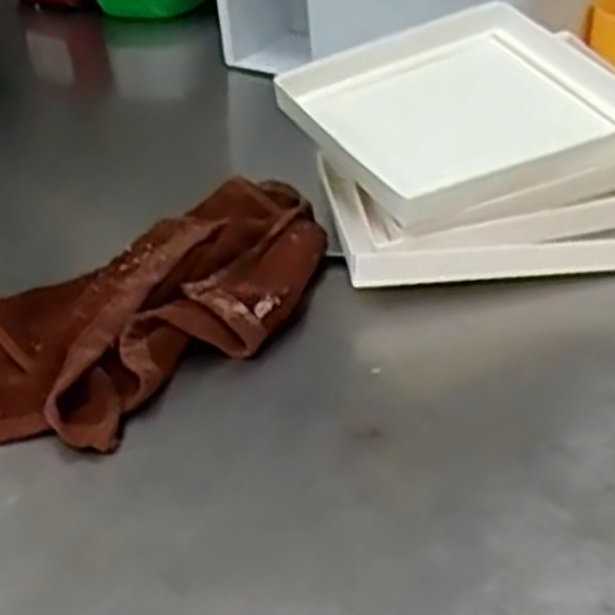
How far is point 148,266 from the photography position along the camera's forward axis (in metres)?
0.59

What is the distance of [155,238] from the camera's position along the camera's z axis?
0.61 m

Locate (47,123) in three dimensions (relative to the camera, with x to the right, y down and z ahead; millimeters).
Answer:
(-328, -232, 1240)

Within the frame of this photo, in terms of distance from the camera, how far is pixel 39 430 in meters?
0.51

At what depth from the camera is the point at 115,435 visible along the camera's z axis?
19.77 inches

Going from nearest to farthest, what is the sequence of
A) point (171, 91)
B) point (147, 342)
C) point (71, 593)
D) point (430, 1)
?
1. point (71, 593)
2. point (147, 342)
3. point (430, 1)
4. point (171, 91)

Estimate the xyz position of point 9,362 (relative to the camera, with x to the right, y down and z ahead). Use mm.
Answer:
(-171, 32, 558)

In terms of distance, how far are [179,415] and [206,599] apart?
132 mm

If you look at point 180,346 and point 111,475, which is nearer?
point 111,475

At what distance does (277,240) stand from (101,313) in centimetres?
11.7

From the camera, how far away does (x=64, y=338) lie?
0.54m

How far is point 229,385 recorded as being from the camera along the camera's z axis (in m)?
0.54

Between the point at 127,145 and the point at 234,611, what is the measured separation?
841 mm

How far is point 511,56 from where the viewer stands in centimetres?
69.9

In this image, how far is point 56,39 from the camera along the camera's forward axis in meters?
1.16

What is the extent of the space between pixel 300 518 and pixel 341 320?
0.17m

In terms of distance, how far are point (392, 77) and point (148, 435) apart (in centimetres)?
32.5

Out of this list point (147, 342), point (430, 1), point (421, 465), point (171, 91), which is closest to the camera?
point (421, 465)

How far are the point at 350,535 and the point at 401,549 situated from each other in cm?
2.3

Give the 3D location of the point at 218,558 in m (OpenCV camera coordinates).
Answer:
(-0.038, 0.108, 0.419)

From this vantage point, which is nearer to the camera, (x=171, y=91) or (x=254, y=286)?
(x=254, y=286)

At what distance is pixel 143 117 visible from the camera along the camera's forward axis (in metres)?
1.12
